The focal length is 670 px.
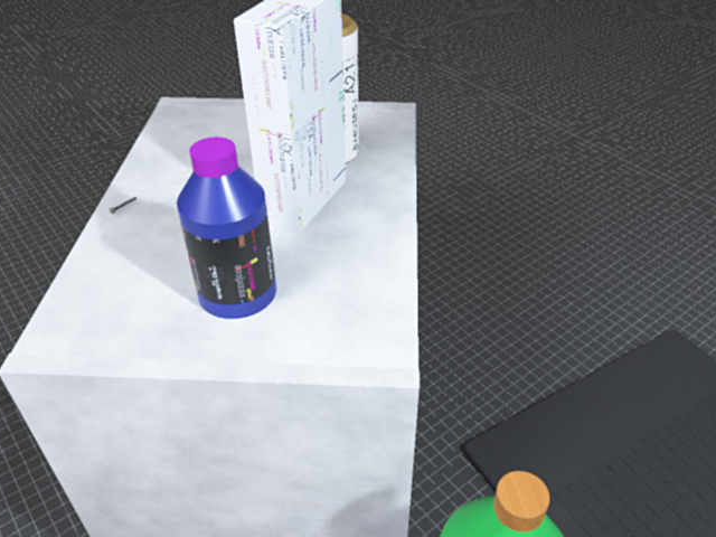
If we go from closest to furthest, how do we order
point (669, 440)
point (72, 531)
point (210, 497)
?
point (210, 497) < point (72, 531) < point (669, 440)

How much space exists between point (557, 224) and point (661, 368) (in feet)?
1.049

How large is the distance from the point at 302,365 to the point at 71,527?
0.409m

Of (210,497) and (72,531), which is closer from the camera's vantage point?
(210,497)

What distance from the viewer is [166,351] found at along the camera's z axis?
0.481 m

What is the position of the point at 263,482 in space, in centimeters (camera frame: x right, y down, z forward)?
(-7.6, 17.2, 54.3)

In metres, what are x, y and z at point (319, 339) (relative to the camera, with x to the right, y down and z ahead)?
(-0.028, 0.051, 0.488)

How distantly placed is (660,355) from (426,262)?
348 millimetres

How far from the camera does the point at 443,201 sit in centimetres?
113.8

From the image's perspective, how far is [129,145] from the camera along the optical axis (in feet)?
4.208

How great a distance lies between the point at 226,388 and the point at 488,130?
0.983 m

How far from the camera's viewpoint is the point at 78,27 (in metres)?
1.718

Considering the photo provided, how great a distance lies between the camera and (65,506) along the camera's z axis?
727mm

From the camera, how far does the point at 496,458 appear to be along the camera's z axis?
75.0 centimetres

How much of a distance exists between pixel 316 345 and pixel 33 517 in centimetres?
44.3

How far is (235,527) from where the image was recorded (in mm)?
595

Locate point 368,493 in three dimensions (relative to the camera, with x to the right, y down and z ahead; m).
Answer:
(0.009, 0.183, 0.545)

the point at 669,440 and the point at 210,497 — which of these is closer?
the point at 210,497

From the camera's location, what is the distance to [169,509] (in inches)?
22.84

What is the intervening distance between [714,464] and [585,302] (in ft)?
0.920

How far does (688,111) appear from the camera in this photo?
4.482 feet

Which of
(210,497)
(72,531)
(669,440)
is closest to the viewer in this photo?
(210,497)
